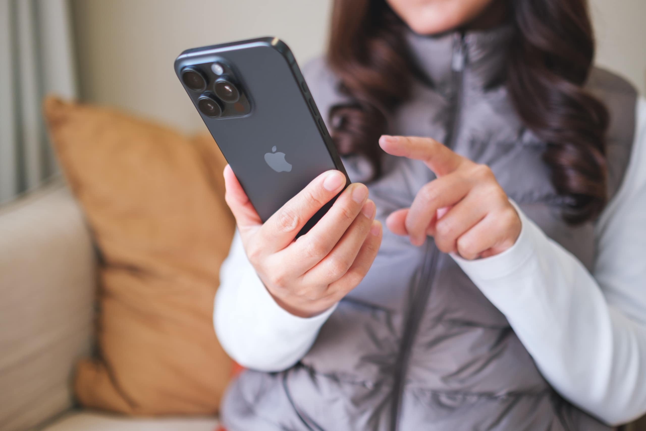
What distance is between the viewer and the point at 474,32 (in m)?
0.61

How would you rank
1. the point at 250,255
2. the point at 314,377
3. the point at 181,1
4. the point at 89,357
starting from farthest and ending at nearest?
the point at 181,1 > the point at 89,357 > the point at 314,377 > the point at 250,255

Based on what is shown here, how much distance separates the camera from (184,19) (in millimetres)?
1195

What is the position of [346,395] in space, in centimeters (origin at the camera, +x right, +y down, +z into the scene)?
(3, 23, 54)

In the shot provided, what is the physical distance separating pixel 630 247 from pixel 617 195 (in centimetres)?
8

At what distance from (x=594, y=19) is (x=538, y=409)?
797 millimetres

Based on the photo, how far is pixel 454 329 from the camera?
1.85ft

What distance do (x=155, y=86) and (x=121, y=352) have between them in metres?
0.79

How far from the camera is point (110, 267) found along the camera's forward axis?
93 cm

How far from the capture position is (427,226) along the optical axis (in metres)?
0.47

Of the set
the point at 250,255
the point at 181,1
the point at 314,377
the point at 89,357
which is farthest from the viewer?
the point at 181,1

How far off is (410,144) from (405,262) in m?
0.22

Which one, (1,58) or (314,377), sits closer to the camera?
(314,377)

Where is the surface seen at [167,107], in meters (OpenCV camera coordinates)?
(-0.48, -0.33, 1.28)

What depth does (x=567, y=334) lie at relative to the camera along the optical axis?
516 millimetres

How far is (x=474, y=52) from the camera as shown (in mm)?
615

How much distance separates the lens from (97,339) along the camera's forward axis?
0.92 meters

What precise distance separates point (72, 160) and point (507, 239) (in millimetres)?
884

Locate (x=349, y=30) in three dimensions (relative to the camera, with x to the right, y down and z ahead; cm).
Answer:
(5, -32, 73)

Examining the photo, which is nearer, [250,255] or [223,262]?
[250,255]

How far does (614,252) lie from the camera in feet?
2.04

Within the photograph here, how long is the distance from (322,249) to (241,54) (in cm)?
18

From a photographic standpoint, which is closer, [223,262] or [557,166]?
[557,166]
